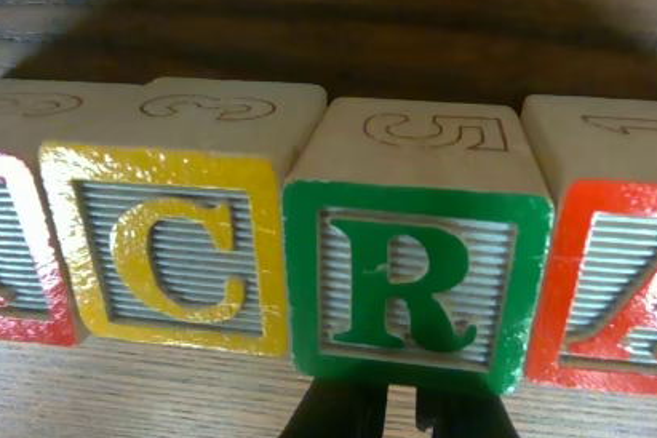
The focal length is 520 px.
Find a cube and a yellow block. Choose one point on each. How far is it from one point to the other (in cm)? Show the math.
Cube: pixel (162, 183), depth ~ 5.8 cm
Yellow block: pixel (74, 162), depth ~ 5.9 cm
Offset across the image ~ 1.0 cm
Depth offset = 5.9 - 5.8 = 0.1 cm
Total distance = sqrt(offset across the image**2 + depth offset**2) = sqrt(1.0**2 + 0.1**2) = 1.0 cm
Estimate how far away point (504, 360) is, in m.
0.062
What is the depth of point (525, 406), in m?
0.112
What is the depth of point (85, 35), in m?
0.086
